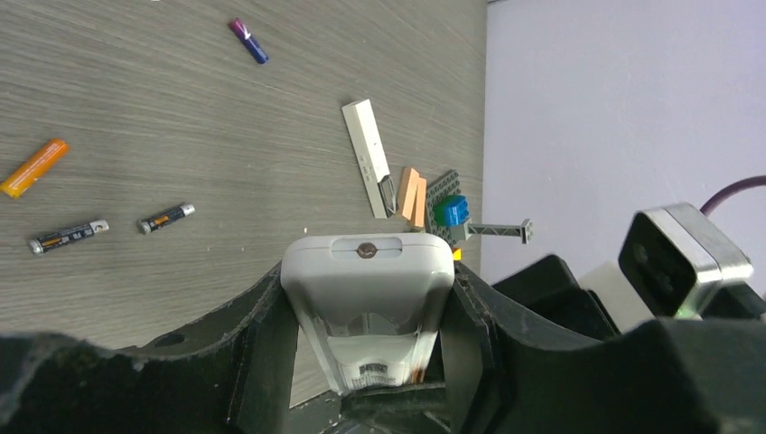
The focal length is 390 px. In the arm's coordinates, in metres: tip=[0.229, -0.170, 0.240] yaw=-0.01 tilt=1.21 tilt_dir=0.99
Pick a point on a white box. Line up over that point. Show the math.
White box: at (358, 112)
Where the gripper would land: (117, 248)
Error right in the image ≈ 0.238 m
Error up in the image ≈ 0.152 m
Image right, in the arm's axes = (cos(yaw), sin(yaw)) = (cos(-0.01), sin(-0.01)) = (1.000, -0.010)
Image up, in the arm's axes = (-sin(yaw), cos(yaw)) = (0.010, 1.000)
Move = error right × image right + error up × image up = 0.238 × (1.000, -0.010) + 0.152 × (0.010, 1.000) = (0.240, 0.150) m
New position = tip + move = (0.229, -0.170) + (0.240, 0.150) = (0.469, -0.020) m
Distance to move = √(0.240² + 0.150²) = 0.283 m
Lined up before moving (within 0.02 m)? 0.283 ≥ 0.02, so no
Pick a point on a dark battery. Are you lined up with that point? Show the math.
Dark battery: at (179, 212)
Where the gripper would land: (117, 248)
Error right in the image ≈ 0.039 m
Error up in the image ≈ 0.027 m
Image right, in the arm's axes = (cos(yaw), sin(yaw)) = (cos(-0.01), sin(-0.01)) = (1.000, -0.010)
Image up, in the arm's axes = (-sin(yaw), cos(yaw)) = (0.010, 1.000)
Move = error right × image right + error up × image up = 0.039 × (1.000, -0.010) + 0.027 × (0.010, 1.000) = (0.039, 0.027) m
New position = tip + move = (0.229, -0.170) + (0.039, 0.027) = (0.268, -0.143) m
Distance to move = √(0.039² + 0.027²) = 0.047 m
Lined up (within 0.02 m)? 0.047 ≥ 0.02, so no
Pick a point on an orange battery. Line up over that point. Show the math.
Orange battery: at (30, 172)
Where the gripper would land: (117, 248)
Error right in the image ≈ -0.051 m
Error up in the image ≈ 0.048 m
Image right, in the arm's axes = (cos(yaw), sin(yaw)) = (cos(-0.01), sin(-0.01)) = (1.000, -0.010)
Image up, in the arm's axes = (-sin(yaw), cos(yaw)) = (0.010, 1.000)
Move = error right × image right + error up × image up = -0.051 × (1.000, -0.010) + 0.048 × (0.010, 1.000) = (-0.051, 0.049) m
New position = tip + move = (0.229, -0.170) + (-0.051, 0.049) = (0.178, -0.121) m
Distance to move = √((-0.051)² + 0.049²) = 0.071 m
Lined up before moving (within 0.02 m)? 0.071 ≥ 0.02, so no
